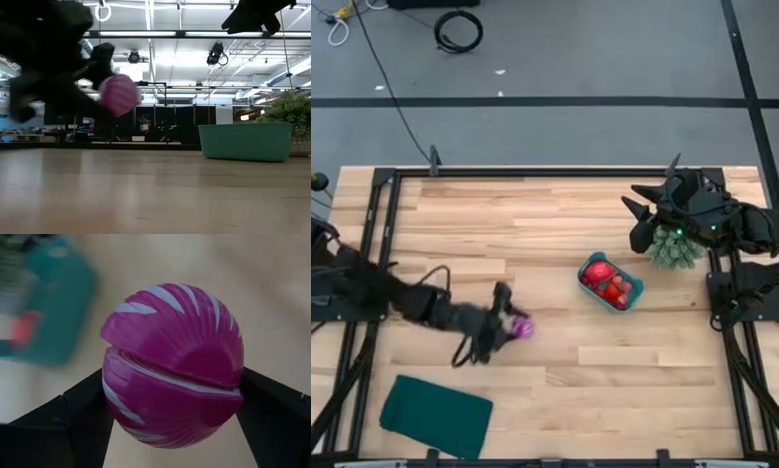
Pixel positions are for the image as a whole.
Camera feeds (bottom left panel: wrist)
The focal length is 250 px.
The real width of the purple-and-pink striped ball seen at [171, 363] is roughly 4.6 centimeters.
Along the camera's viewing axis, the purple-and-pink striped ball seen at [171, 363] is 7.1 centimeters out.
